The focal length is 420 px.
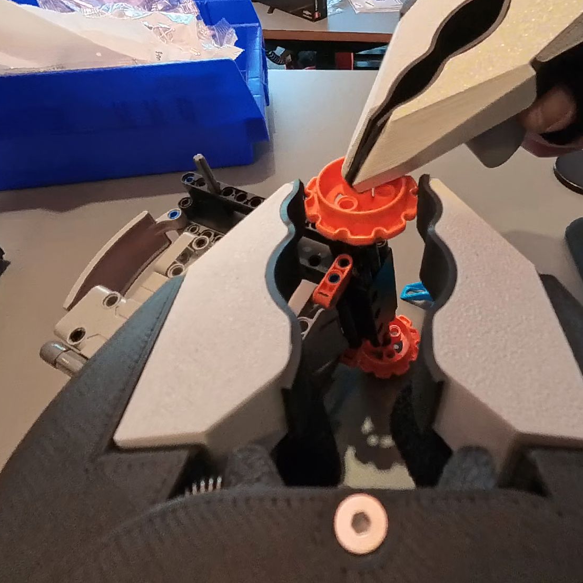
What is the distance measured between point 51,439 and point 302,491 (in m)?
0.039

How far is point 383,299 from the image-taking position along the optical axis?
0.191 m

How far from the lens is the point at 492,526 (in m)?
0.050

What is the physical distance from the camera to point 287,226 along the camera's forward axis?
10.8 centimetres

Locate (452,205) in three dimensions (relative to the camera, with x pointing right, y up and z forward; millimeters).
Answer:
(45, 24, 108)

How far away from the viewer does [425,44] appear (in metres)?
0.127

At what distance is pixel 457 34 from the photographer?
131 millimetres

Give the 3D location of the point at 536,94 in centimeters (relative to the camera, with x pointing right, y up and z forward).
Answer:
(7.6, 6.1, 11.2)

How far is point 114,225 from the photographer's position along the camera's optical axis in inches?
13.96

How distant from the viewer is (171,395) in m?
0.075

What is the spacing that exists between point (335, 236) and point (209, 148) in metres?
0.264

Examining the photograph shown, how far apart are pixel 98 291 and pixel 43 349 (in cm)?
2.6

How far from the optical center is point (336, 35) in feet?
4.382

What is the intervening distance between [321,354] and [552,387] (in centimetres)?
11.2

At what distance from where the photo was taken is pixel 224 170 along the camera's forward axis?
382 millimetres

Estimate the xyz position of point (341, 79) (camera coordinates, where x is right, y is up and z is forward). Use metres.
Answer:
(0.060, 0.250, 0.461)
